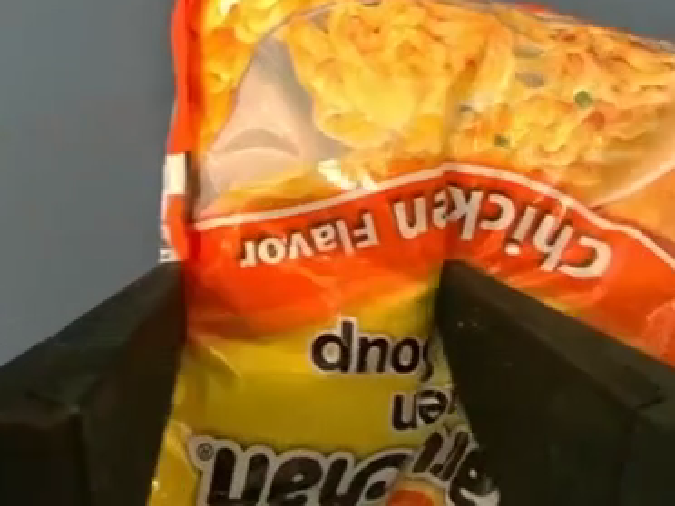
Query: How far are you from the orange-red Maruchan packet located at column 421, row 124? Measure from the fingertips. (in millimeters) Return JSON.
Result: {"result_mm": 36}
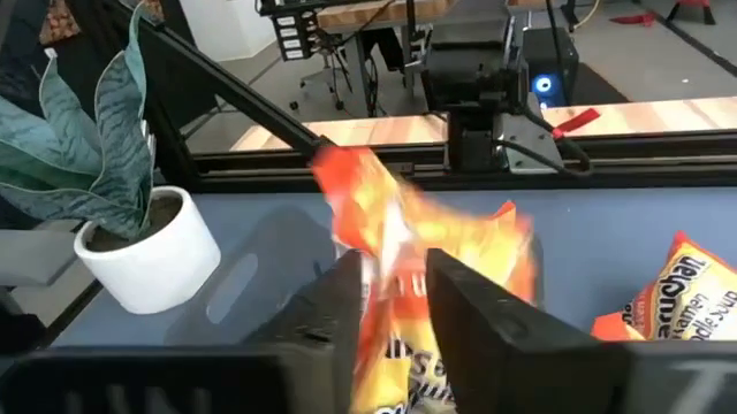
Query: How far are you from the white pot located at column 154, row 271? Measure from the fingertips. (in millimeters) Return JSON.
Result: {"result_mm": 276}
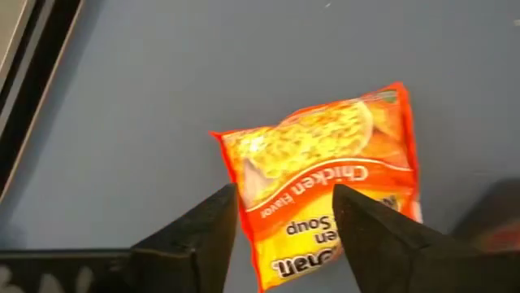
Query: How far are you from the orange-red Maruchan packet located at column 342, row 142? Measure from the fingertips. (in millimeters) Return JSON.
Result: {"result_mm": 81}
